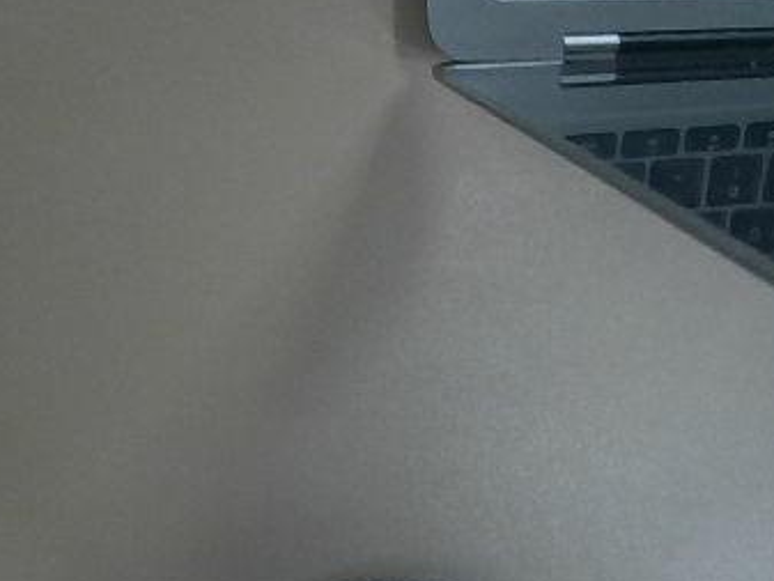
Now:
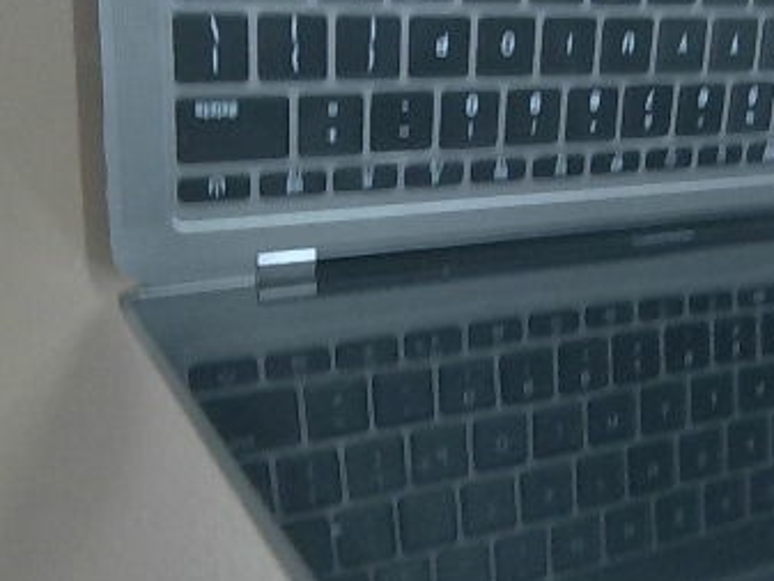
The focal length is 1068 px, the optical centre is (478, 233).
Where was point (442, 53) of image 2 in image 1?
out of view
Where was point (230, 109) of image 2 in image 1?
out of view
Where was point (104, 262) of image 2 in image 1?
[415, 38]
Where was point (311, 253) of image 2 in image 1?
[613, 39]
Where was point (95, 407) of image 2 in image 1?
[397, 193]
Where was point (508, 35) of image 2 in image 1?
out of view
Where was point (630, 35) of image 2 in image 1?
out of view
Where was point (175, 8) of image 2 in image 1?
out of view
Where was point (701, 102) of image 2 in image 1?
out of view
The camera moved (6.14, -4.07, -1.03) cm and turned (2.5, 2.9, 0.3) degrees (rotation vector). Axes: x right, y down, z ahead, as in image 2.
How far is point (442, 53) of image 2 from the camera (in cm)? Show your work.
Match in image 1: out of view, so can't triangulate
Estimated depth ≈ 27.0 cm
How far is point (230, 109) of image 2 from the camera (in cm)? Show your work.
Match in image 1: out of view, so can't triangulate
Estimated depth ≈ 24.9 cm
